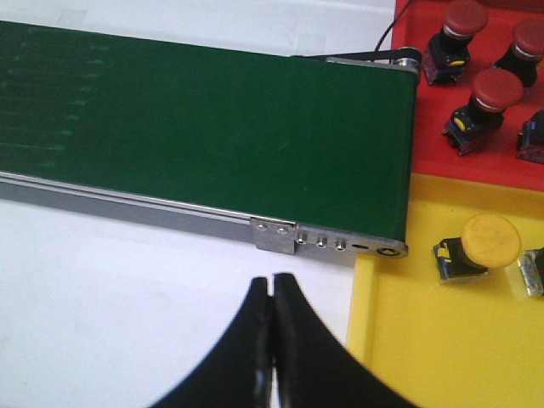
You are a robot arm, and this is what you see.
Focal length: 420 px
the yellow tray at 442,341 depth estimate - 12.9 in
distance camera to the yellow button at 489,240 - 11.1 in
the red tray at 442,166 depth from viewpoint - 14.0 in
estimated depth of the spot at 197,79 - 14.0 in
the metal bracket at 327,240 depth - 12.0 in
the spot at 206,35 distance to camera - 18.5 in
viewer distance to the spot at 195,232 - 14.8 in
